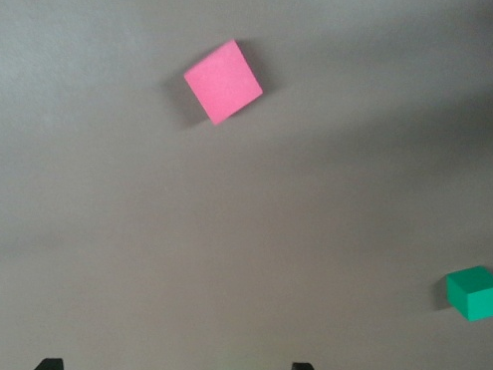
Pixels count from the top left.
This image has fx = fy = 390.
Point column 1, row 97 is 0.0 centimeters above the tabletop.
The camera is 47.5 centimeters above the tabletop.
